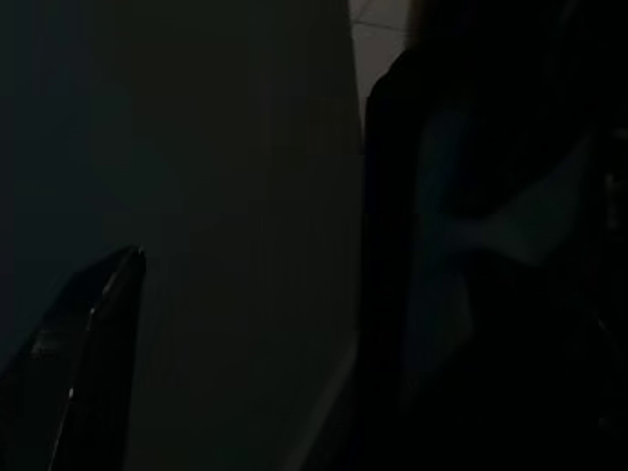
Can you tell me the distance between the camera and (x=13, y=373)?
3.14 inches

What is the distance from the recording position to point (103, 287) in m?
0.09

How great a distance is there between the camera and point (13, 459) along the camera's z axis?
70 millimetres

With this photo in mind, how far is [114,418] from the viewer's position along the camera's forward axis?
91 mm

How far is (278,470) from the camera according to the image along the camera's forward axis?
2.472 feet

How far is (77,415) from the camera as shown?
0.08 m
